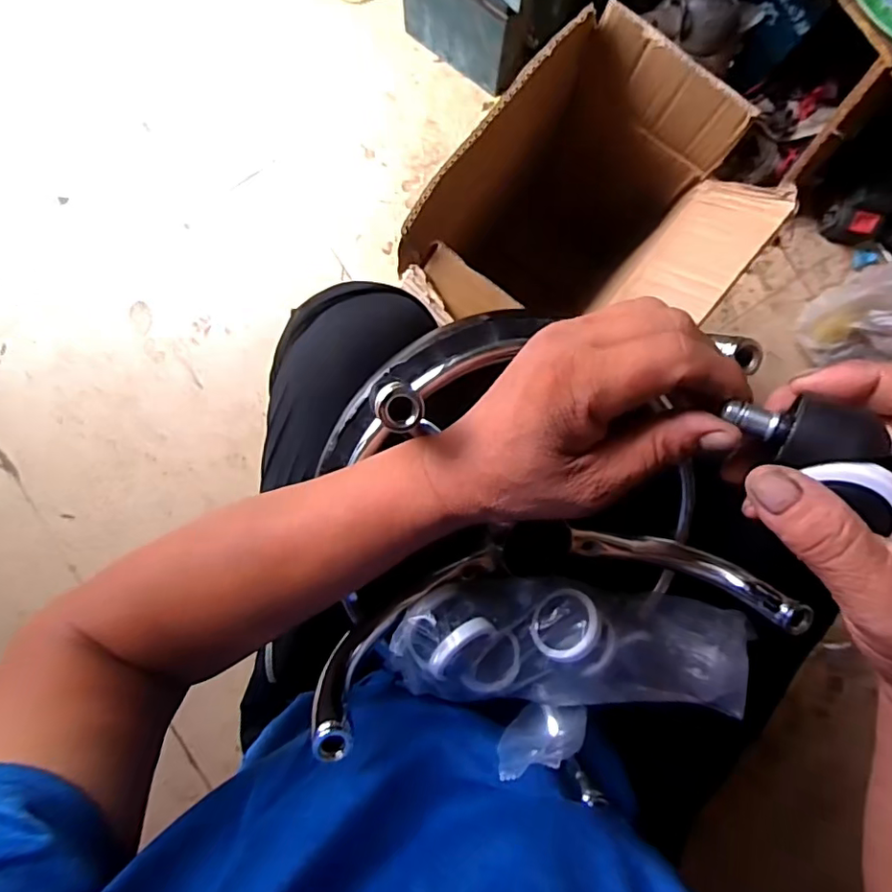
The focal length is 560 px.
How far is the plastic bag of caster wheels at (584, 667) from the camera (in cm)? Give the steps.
Edges: (386, 660), (748, 660)
Real size ≈ 23.8 cm
Size in pixels = 748 − 386 = 362 px
Depth = focal length × real size ÷ size in pixels = 560 × 23.8 ÷ 362 = 36.8 cm
